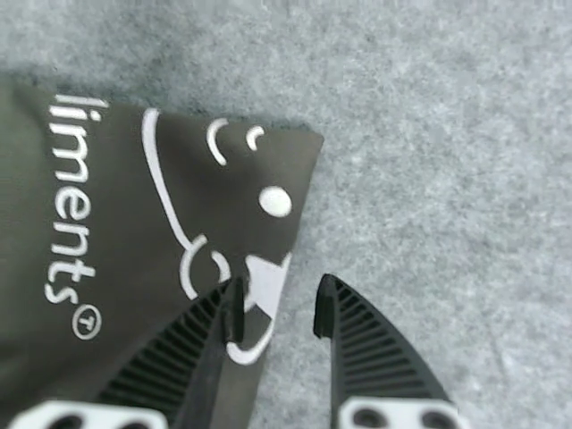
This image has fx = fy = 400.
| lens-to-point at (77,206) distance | 15.5 cm |
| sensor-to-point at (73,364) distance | 14.2 cm |
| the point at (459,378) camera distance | 14.2 cm |
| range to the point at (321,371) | 15.1 cm |
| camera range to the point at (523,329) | 13.9 cm |
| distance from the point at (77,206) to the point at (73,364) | 5.7 cm |
